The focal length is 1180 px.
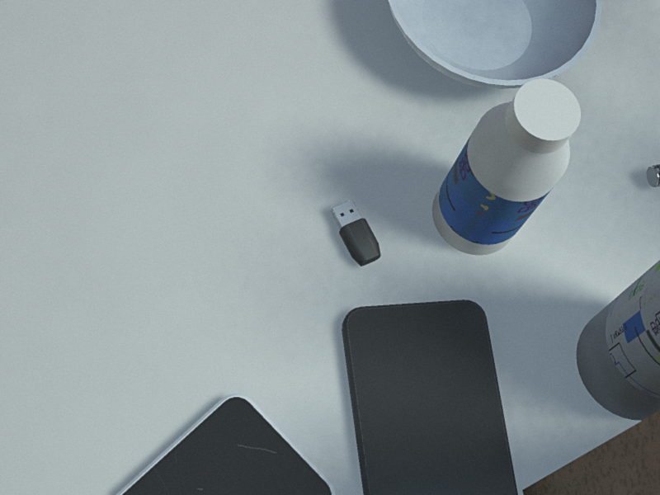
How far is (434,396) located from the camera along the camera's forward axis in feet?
1.861

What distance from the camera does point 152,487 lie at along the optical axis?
530 millimetres

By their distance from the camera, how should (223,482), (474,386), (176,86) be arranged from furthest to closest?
(176,86) > (474,386) > (223,482)

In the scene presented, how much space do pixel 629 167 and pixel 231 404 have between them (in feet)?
0.838

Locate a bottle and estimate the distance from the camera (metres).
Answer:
[506,167], 0.527 metres

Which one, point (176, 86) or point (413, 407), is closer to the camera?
point (413, 407)

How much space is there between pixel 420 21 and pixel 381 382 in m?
0.208

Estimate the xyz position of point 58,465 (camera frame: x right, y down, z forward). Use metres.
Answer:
(-0.123, 0.099, 0.535)

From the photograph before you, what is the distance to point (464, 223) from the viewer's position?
58.2 centimetres

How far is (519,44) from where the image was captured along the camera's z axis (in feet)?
2.149

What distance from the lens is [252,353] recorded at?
569 millimetres

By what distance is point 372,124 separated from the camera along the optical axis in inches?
24.65

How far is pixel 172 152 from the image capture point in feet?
1.974

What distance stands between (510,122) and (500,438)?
0.154 meters

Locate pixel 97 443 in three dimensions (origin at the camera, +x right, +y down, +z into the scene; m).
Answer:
(-0.106, 0.090, 0.542)

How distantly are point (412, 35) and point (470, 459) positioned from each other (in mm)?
215

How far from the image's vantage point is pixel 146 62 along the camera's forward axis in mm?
618

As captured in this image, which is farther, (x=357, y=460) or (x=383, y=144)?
(x=383, y=144)
